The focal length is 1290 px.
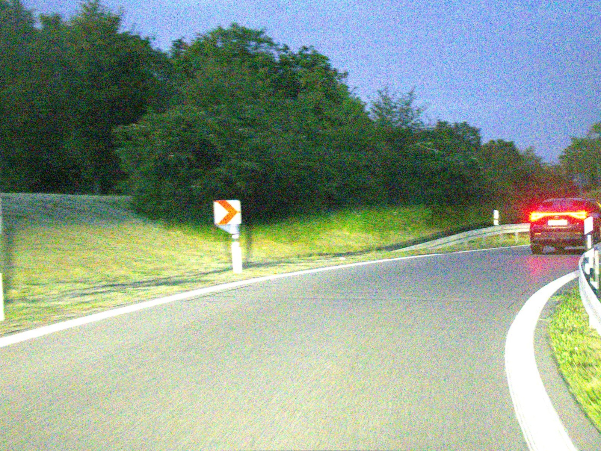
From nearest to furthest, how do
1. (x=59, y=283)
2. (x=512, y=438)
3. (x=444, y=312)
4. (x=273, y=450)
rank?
1. (x=273, y=450)
2. (x=512, y=438)
3. (x=444, y=312)
4. (x=59, y=283)

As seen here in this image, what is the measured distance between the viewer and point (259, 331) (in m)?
15.9

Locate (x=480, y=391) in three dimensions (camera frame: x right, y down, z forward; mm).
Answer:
(1544, 1407, 10994)

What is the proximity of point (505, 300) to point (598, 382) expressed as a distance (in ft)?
31.7

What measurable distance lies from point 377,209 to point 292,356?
114 ft

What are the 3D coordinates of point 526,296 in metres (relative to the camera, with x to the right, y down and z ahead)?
(3.87, 1.20, 22.05)

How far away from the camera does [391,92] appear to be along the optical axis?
66.0 metres

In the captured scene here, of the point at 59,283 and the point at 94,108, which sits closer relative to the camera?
the point at 59,283

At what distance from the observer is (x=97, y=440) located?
8417mm

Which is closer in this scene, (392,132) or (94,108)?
(94,108)

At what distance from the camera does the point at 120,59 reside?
45523 millimetres

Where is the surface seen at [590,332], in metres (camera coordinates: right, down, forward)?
(3.54, 1.30, 15.66)

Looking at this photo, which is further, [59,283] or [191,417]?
[59,283]

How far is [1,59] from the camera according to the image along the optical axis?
129 ft

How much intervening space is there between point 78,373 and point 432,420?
3840mm

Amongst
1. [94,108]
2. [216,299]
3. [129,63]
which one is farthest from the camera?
[129,63]

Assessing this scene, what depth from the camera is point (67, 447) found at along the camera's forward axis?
8.20m

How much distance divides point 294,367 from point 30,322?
542cm

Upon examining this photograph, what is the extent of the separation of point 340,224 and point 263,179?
8232 millimetres

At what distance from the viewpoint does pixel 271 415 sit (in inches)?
373

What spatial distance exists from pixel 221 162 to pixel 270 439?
2902 cm

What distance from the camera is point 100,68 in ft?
150

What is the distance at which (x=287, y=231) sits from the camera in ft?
132
